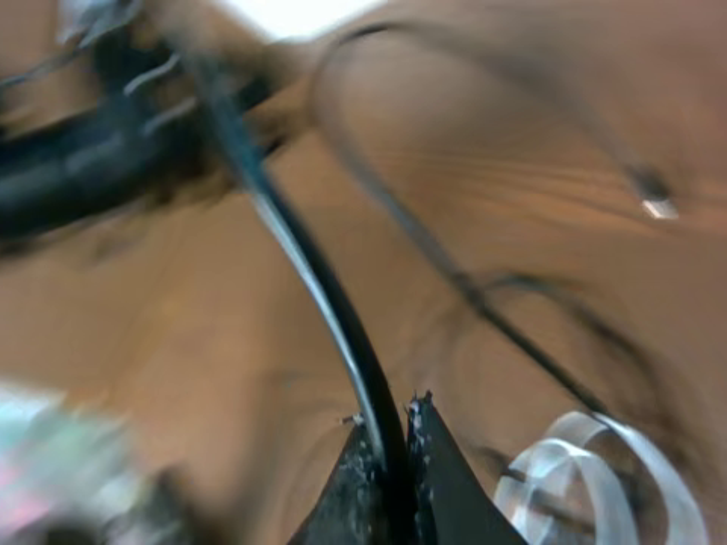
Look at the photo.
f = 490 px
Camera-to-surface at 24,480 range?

89.4cm

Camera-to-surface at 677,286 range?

26.0cm

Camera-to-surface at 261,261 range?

70.8cm

